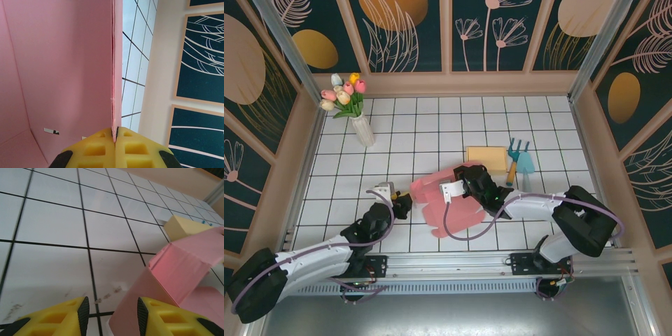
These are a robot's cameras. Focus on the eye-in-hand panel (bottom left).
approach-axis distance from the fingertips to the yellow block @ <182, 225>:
9.4 inches
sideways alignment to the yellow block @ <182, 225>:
6.2 inches to the right
